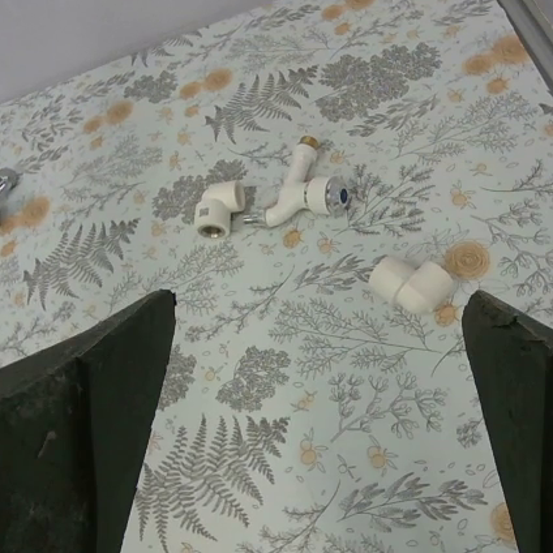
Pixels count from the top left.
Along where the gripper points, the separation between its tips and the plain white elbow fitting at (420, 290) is 6 in.
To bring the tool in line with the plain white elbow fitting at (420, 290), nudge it right.
